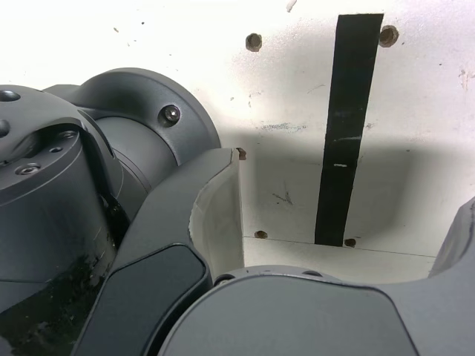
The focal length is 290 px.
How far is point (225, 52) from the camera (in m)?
0.154
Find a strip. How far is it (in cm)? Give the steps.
Pixel: (343, 133)
Opposite edges: (326, 125), (362, 131)
Apparent size = √((362 − 326)² + (131 − 125)²) = 36 px
Physical size ≈ 2.0 cm
Depth = focal length × physical size ÷ apparent size = 290 × 2.0 ÷ 36 = 16.1 cm
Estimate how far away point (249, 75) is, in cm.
15.8
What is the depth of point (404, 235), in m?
0.195
